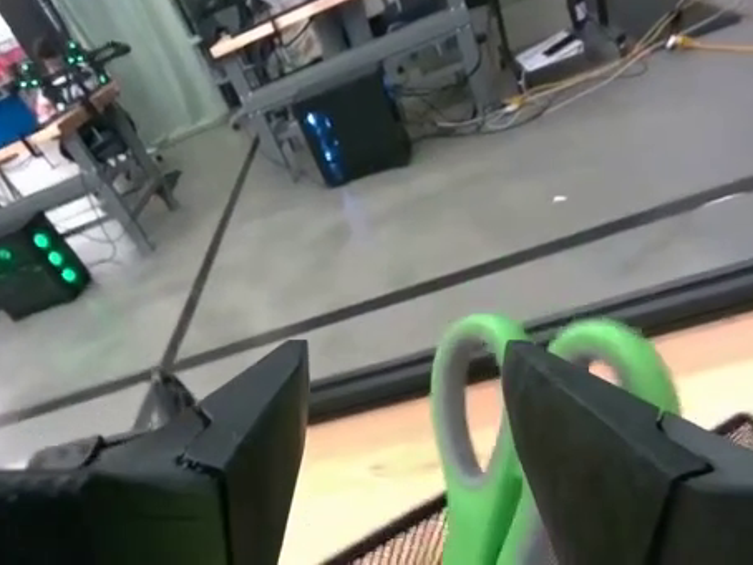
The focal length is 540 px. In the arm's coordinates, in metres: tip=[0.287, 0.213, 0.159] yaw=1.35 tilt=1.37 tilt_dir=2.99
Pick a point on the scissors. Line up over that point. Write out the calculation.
Scissors: at (493, 516)
Going straight down, the gripper lands at: (456, 539)
Gap right in the picture ≈ 0.012 m
Gap up in the picture ≈ -0.001 m
Picture right, in the arm's axes = (cos(yaw), sin(yaw)) = (cos(1.35), sin(1.35)) = (0.219, 0.976)
Picture up, in the arm's axes = (-sin(yaw), cos(yaw)) = (-0.976, 0.219)
Move = gap right * picture right + gap up * picture up = 0.012 * (0.219, 0.976) + (-0.001) * (-0.976, 0.219) = (0.004, 0.011) m
Goal = tip + move = (0.287, 0.213) + (0.004, 0.011) = (0.291, 0.224) m
Length of the move = sqrt(0.004^2 + 0.011^2) = 0.012 m
Already lined up (within 0.02 m)? 0.012 < 0.02, so yes
